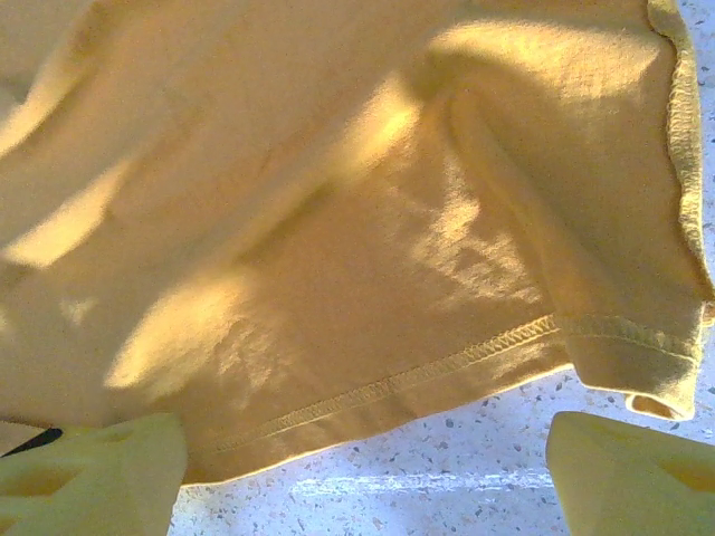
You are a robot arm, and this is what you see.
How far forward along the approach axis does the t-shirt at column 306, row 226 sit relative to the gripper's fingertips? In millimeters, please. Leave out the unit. 128
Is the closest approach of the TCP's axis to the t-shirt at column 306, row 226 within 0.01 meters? no
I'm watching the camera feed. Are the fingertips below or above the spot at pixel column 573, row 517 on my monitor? above
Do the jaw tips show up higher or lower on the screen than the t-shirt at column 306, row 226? lower
